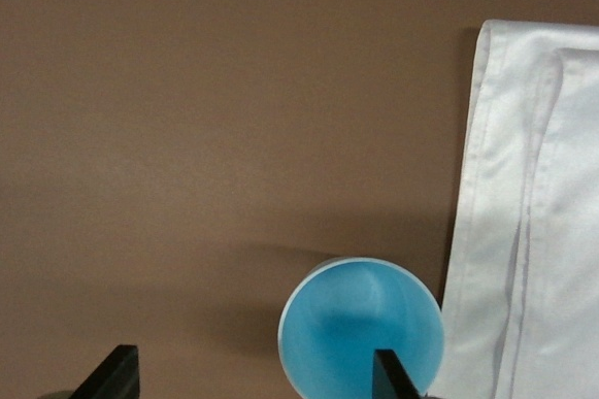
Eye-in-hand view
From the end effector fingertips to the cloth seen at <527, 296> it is 0.192 meters.
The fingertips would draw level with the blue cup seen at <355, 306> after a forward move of 0.099 meters.
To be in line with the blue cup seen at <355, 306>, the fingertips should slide 0.059 meters right.
